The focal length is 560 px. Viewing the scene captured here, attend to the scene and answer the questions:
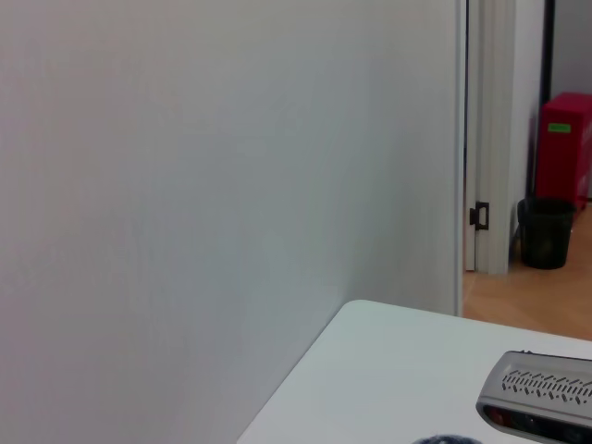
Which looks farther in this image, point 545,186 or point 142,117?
point 545,186

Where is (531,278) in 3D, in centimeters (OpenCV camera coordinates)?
(91.4, 20.8, 215.3)

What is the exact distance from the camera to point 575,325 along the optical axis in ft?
6.167

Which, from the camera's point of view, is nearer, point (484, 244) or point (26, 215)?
point (26, 215)

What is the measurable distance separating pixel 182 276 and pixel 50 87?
0.204 meters

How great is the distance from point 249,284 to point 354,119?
324 mm

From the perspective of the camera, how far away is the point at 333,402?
2.165 ft

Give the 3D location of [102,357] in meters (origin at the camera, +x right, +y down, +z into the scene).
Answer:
(-0.145, 0.103, 0.439)

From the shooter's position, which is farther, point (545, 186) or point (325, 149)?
point (545, 186)

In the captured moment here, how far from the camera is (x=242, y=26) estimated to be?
1.804ft

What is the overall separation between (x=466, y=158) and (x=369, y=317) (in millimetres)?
1422

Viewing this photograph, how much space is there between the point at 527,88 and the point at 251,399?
6.294ft

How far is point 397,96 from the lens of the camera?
953 millimetres

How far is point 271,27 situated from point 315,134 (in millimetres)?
158

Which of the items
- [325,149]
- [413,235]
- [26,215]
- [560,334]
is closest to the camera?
[26,215]

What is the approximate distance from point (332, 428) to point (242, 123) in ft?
1.133

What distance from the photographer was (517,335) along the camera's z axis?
0.740m

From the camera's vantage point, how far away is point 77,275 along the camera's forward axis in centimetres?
41.0

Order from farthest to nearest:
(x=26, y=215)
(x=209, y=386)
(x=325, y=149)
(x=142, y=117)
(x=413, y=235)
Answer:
(x=413, y=235), (x=325, y=149), (x=209, y=386), (x=142, y=117), (x=26, y=215)

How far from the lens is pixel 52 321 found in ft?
1.299

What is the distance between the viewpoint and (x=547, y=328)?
1.873 metres

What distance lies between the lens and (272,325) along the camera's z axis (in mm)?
663

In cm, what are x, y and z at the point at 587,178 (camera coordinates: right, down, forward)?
(133.3, -20.3, 254.9)
